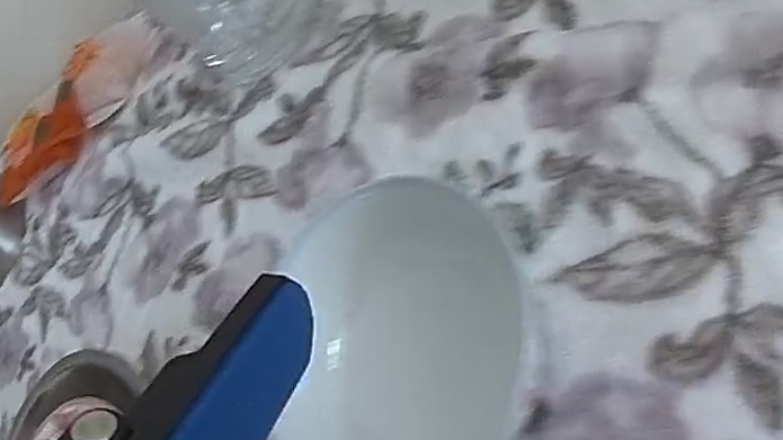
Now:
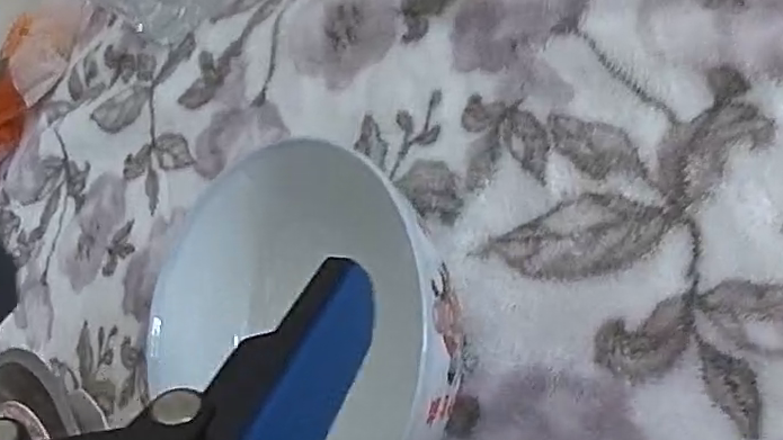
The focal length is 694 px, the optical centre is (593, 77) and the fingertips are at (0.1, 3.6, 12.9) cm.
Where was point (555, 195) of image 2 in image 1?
[620, 234]
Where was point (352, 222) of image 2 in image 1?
[456, 252]
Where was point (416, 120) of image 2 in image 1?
[496, 168]
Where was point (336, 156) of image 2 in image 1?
[445, 195]
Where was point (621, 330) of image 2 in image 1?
[672, 343]
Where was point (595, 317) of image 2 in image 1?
[650, 333]
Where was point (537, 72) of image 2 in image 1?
[604, 133]
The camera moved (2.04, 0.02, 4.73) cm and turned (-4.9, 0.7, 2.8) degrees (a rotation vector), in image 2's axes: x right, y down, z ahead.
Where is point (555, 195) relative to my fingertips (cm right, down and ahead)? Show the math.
In image 1: (620, 234)
Lens distortion: small
Without the rotation = (620, 234) rotated by (4.9, -0.7, -2.8) degrees = (617, 171)
Parallax in x = 617 - 555 = 62 px
Pixels from centre = 617 - 593 = 24 px
Depth = (focal length × move right - pixels from centre × move ahead) / parallax = (694 × 2.04 - 24 × 4.73) / 62 = (1415.76 - 113.52) / 62 = 1302.24 / 62 = 21.0 cm
Right of the camera = (x - centre x) × depth / focal length = (555 - 593) × 21.0 / 694 = -1.1 cm
Down from the camera = (y - centre y) × depth / focal length = (195 - 77) × 21.0 / 694 = 3.6 cm
Offset = (right, down, depth) - fingertips = (-1.1, 3.6, 21.0) - (0.1, 3.6, 12.9) = (-1.2, 0.0, 8.1) cm
Between the fingers? no
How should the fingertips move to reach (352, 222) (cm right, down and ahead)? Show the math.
In image 1: (456, 252)
Lens distortion: too large to triangulate
Depth by eye ≈ 18.9 cm
Right of the camera ≈ -7.0 cm
Down from the camera ≈ 4.2 cm
Offset = (right, down, depth) - fingertips = (-7.0, 4.2, 18.9) - (0.1, 3.6, 12.9) = (-7.1, 0.6, 6.0) cm
Between the fingers? no
